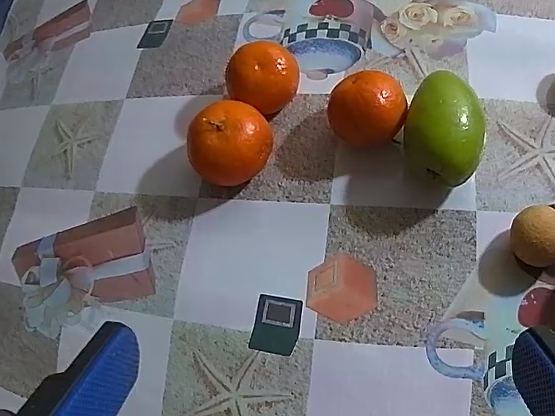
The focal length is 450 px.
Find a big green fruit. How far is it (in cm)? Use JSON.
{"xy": [446, 119], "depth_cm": 17.4}
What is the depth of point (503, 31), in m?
0.227
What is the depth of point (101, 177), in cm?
23.1
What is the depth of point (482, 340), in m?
0.169
